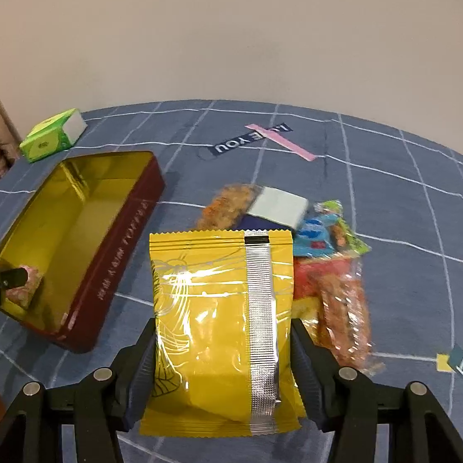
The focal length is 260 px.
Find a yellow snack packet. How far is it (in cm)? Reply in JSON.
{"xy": [222, 286], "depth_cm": 11.2}
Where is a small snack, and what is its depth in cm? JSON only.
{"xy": [226, 208], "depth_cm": 25.2}
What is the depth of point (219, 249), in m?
0.119
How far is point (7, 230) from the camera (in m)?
0.321
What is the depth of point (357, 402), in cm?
5.9
